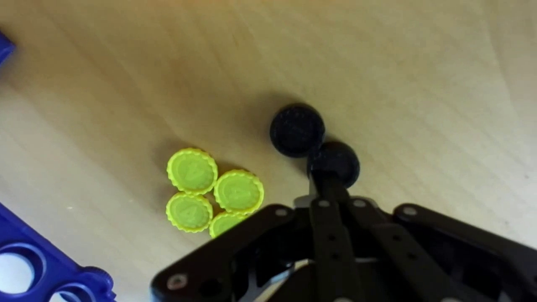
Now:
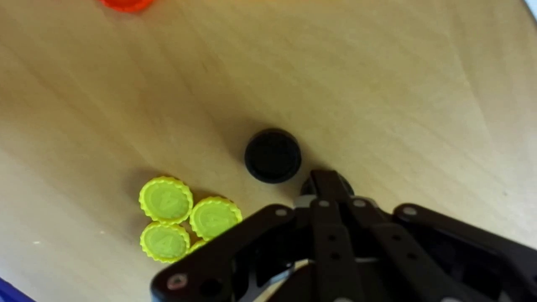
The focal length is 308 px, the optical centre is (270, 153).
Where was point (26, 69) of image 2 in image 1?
[66, 39]
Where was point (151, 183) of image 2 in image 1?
[179, 153]
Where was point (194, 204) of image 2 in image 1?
[219, 175]
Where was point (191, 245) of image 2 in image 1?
[214, 216]
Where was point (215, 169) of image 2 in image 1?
[240, 142]
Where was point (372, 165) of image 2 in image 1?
[394, 142]
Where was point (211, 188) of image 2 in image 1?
[235, 160]
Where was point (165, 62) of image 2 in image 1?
[197, 35]
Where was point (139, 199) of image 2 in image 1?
[167, 169]
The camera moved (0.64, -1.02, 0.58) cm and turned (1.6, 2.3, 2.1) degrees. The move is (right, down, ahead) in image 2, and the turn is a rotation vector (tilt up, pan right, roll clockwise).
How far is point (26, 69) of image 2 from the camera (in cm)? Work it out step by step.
In image 1: (66, 39)
Lens distortion: small
Without the rotation = (66, 39) rotated by (-1.6, -2.3, -2.1) degrees = (46, 54)
Parallax in x = 46 − 26 = 20 px
Pixels from centre = 46 − 270 = -224 px
Depth = (focal length × move right − pixels from centre × move ahead) / parallax = (308 × 0.64 − (-224) × 0.58) / 20 = (197.12 − (-129.92)) / 20 = 327.04 / 20 = 16.4 cm
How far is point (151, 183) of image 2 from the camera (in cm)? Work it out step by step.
In image 1: (179, 153)
Lens distortion: small
Without the rotation = (179, 153) rotated by (-1.6, -2.3, -2.1) degrees = (166, 165)
Parallax in y = 165 − 183 = -18 px
Pixels from centre = 165 − 153 = 12 px
Depth = (focal length × move down − pixels from centre × move ahead) / parallax = (308 × (-1.02) − 12 × 0.58) / (-18) = (-314.16 − 6.96) / (-18) = -321.12 / (-18) = 17.8 cm
